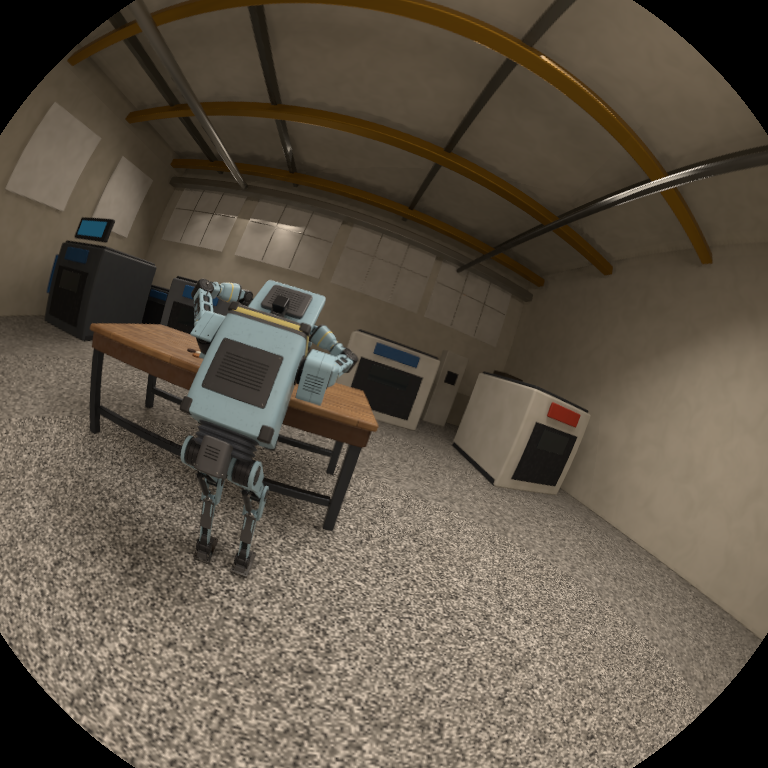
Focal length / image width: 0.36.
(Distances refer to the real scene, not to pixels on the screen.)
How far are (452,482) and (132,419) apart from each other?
11.933 ft

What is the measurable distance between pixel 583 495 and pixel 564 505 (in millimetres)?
729

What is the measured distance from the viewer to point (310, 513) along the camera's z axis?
5.900ft

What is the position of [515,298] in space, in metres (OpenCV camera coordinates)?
(3.887, -2.527, 7.256)

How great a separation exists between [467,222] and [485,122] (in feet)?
10.660

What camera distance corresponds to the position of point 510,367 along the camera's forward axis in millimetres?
7250

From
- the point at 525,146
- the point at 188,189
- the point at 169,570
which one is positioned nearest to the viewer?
the point at 169,570

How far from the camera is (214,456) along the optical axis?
725 millimetres

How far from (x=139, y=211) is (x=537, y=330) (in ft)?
36.756

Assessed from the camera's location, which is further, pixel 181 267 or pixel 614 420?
pixel 181 267

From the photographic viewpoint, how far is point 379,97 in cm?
250.8

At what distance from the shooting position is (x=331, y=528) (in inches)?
65.94

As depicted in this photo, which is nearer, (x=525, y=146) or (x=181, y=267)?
(x=525, y=146)

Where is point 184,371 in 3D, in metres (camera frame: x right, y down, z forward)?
(-1.181, -0.074, 1.337)

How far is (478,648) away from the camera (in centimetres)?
91.8

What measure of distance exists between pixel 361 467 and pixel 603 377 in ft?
15.335

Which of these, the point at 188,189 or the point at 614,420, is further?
the point at 188,189

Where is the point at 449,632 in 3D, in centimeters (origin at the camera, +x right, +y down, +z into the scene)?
(35.2, 133.6, 102.7)

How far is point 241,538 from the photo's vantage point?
1063mm

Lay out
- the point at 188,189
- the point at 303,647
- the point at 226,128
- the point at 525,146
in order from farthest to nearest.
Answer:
1. the point at 188,189
2. the point at 226,128
3. the point at 525,146
4. the point at 303,647

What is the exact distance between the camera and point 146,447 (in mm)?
1559

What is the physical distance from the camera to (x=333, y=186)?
5.149m

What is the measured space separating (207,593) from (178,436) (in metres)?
1.601
